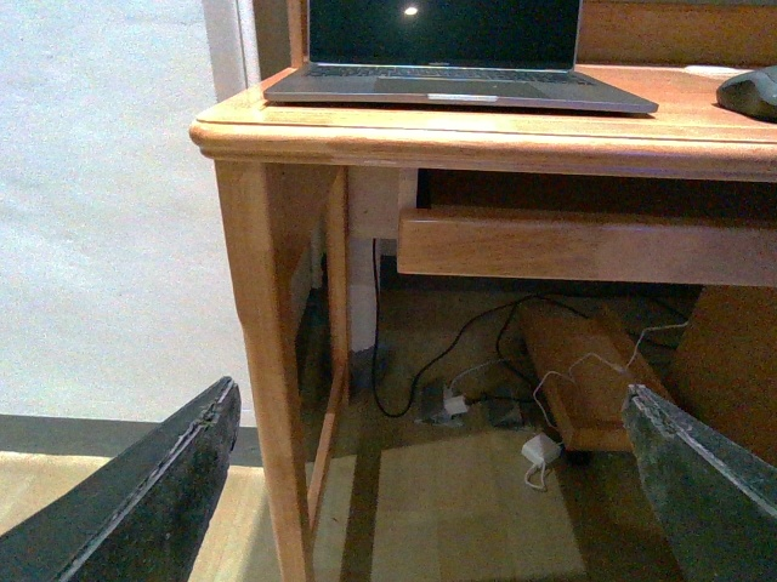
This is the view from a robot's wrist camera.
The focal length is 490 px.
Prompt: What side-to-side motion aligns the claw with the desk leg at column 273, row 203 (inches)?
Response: left 3.7 inches

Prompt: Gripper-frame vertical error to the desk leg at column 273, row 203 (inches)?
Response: down 2.0 inches

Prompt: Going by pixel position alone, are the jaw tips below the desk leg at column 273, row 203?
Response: yes

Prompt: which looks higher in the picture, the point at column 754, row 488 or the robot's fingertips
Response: the robot's fingertips

